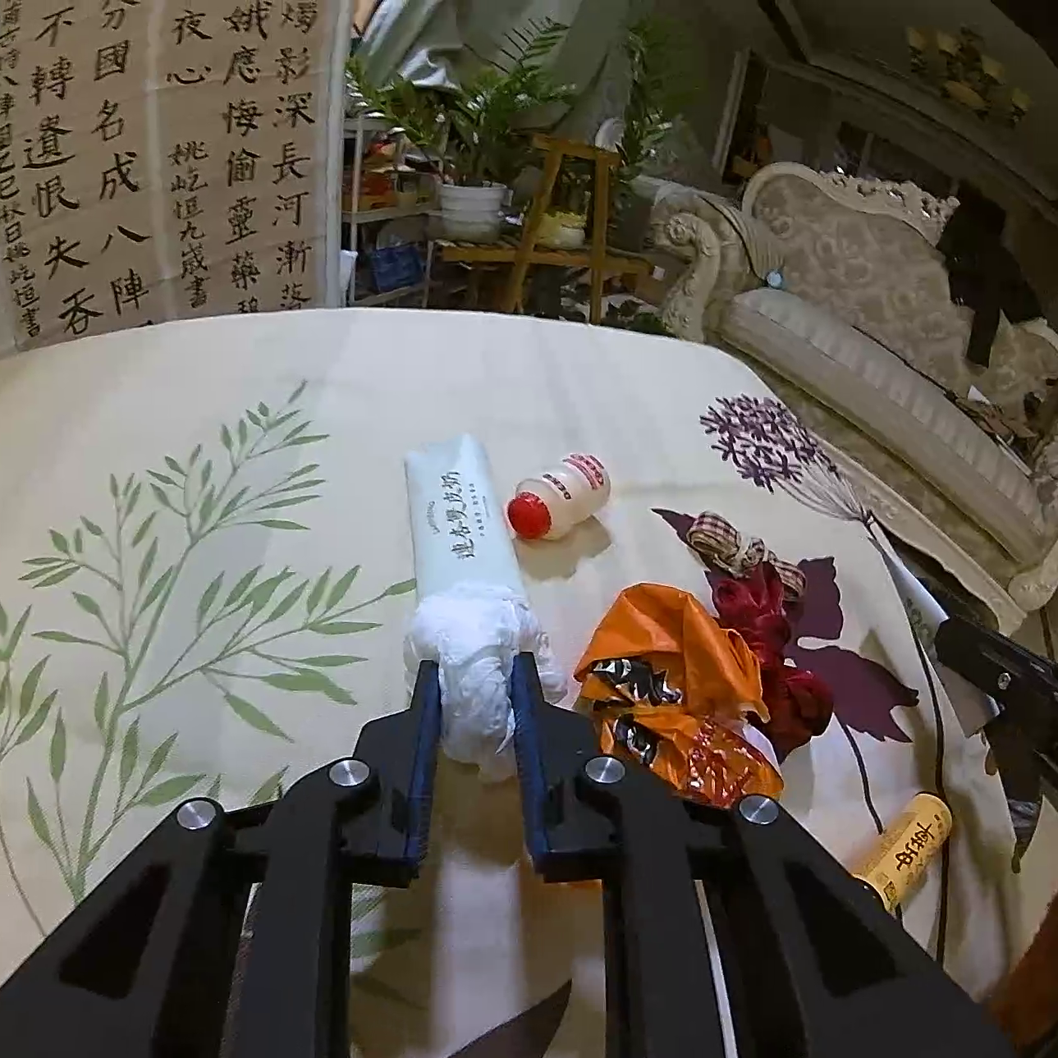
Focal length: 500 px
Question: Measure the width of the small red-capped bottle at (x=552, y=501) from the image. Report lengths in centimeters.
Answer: 2.3 centimeters

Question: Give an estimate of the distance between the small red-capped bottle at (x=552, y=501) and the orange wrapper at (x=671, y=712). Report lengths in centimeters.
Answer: 8.9 centimeters

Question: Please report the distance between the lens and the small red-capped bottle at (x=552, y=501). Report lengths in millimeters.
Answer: 177 millimeters

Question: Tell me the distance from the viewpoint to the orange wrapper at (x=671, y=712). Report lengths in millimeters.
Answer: 112 millimeters

